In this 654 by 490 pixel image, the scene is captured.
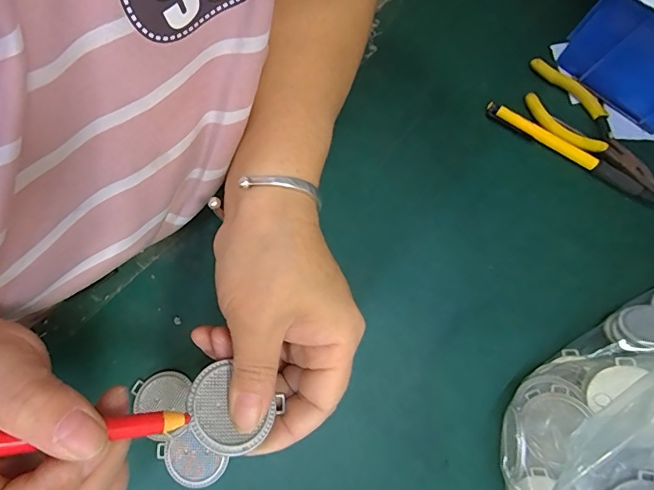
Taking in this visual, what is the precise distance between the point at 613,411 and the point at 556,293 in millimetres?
114

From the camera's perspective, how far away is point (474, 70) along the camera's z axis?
0.356 m

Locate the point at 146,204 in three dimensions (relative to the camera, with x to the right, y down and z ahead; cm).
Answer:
(-9.3, -2.1, 21.1)

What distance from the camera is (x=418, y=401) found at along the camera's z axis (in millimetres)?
290

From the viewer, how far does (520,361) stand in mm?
302

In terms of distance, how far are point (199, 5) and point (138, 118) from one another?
53 mm

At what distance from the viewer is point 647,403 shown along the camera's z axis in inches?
8.06

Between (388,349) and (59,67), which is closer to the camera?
(59,67)

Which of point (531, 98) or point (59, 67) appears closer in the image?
point (59, 67)

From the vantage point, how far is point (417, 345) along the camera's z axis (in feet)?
0.982

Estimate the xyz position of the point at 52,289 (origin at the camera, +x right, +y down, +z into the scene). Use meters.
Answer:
(-0.144, 0.024, 0.211)

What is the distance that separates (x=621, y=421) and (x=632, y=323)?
10.7 cm

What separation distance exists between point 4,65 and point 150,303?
7.21 inches

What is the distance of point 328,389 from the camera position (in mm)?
192

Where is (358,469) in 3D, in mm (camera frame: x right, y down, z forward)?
(19, 143, 275)

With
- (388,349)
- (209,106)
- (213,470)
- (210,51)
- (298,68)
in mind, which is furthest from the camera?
(388,349)

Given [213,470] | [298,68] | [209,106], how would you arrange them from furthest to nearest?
[213,470] → [298,68] → [209,106]

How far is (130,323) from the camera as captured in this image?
0.275 m

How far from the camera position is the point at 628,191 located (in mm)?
339

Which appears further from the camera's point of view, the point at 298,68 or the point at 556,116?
the point at 556,116

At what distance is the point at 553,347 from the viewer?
1.004ft

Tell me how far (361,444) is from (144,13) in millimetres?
265

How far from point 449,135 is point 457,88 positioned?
4.2 centimetres
